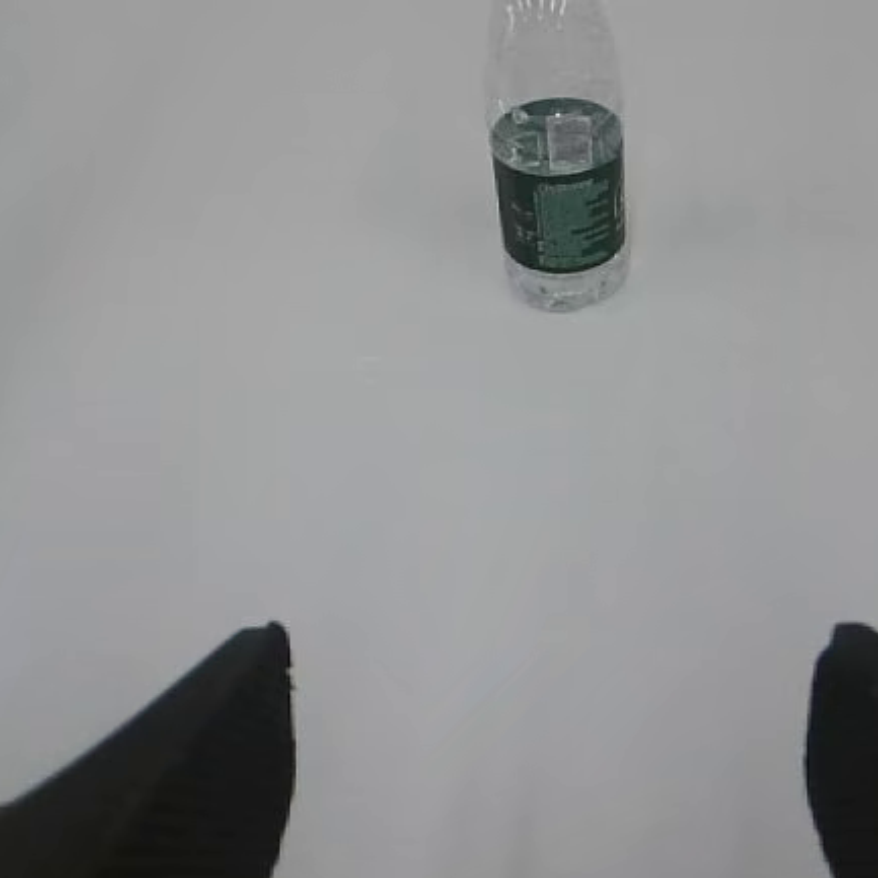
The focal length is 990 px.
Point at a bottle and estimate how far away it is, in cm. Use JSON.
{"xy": [552, 71], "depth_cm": 40.0}
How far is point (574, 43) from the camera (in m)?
0.397
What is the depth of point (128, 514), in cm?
42.0
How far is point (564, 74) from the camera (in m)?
0.401
